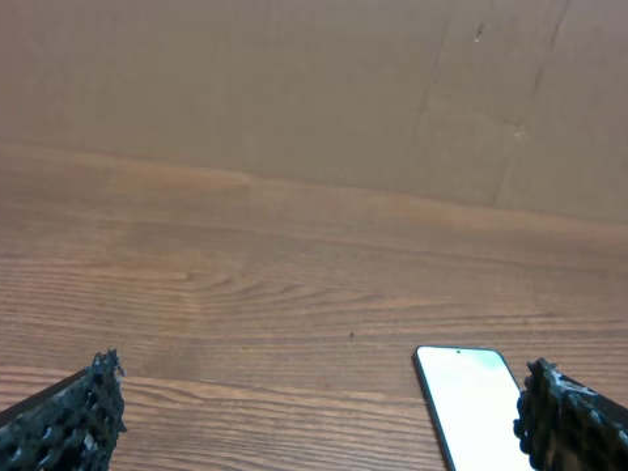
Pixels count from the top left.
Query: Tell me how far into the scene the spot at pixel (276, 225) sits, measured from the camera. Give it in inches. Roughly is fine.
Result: Around 20in.
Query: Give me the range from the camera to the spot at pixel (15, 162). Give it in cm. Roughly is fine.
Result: Around 54cm.
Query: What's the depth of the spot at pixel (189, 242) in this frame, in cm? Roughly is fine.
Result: Around 44cm.
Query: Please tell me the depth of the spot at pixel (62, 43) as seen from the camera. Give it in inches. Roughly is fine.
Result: Around 21in.
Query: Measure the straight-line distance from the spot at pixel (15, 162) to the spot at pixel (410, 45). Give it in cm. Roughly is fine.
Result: Around 52cm.
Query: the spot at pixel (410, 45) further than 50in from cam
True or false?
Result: False.
